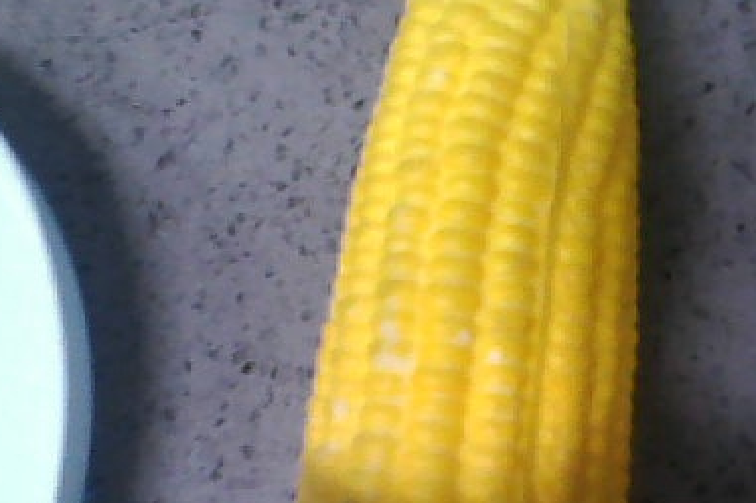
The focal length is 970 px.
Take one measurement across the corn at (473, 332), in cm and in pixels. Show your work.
Physical span ≈ 4.6 cm
Edge pixels: (331, 318), (633, 348)
Span in pixels = √((633 − 331)² + (348 − 318)²) = 303 px
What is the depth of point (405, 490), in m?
0.129
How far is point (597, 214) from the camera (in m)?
0.145
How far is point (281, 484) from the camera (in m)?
0.190
